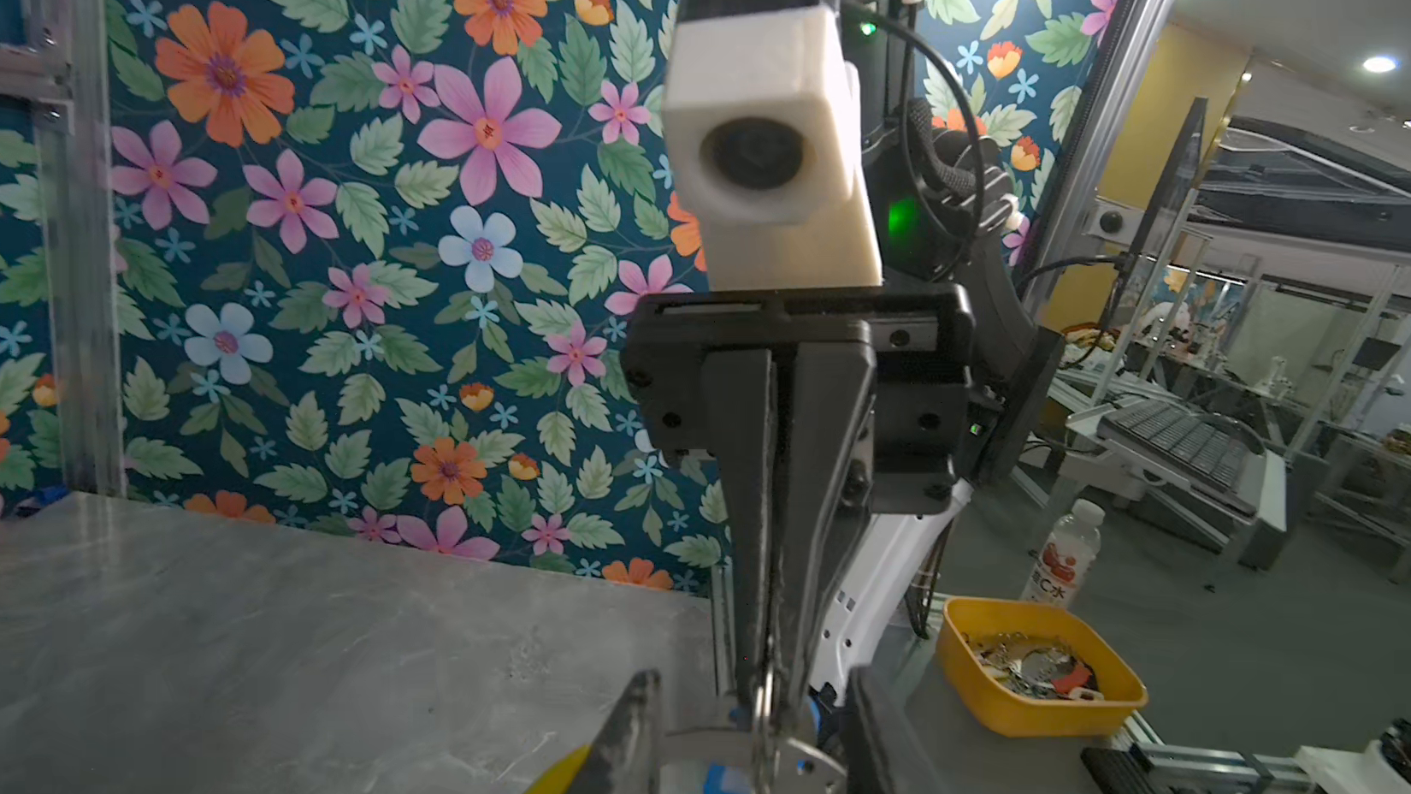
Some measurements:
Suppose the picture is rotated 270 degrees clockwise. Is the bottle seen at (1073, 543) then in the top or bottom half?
top

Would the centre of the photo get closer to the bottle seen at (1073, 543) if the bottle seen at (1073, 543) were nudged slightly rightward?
no

